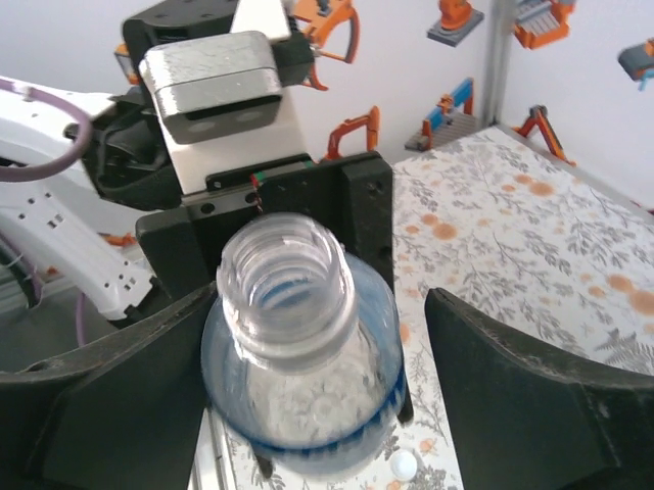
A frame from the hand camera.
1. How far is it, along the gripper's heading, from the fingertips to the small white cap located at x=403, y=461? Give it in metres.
0.021m
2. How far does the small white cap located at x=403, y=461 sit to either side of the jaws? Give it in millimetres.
right by 85mm
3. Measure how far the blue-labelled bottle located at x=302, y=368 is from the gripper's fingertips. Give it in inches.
1.8in
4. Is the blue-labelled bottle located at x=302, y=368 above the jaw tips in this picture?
no
